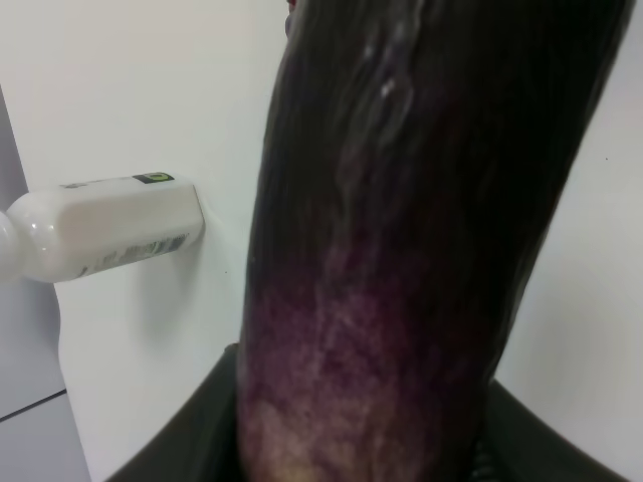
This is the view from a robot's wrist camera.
the eggplant @ (402, 231) range from camera (metres): 0.069
the spot at pixel (120, 22) range from camera (metres): 0.415
the spot at pixel (256, 443) range from camera (metres): 0.083
the spot at pixel (603, 231) range from camera (metres): 0.278
the bottle @ (101, 226) range from camera (metres): 0.345
the spot at pixel (572, 325) range from camera (metres): 0.294
the spot at pixel (65, 69) distance to camera (metres): 0.458
